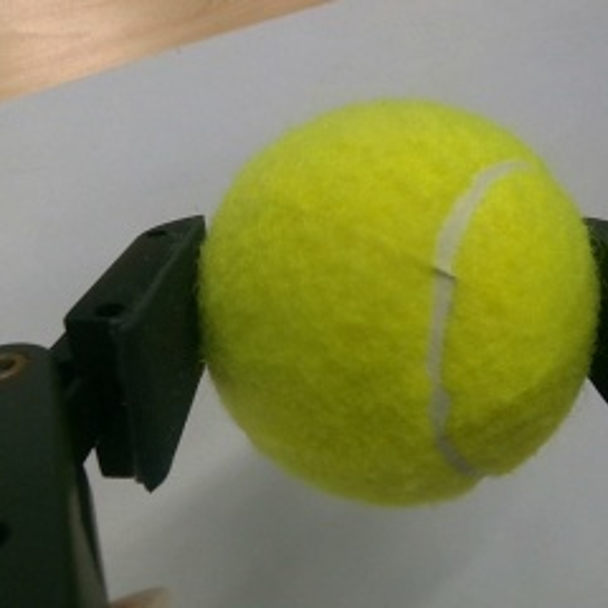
4.4 centimetres wide hole, the tennis ball near (396,297) pass or not
True or false?
False.
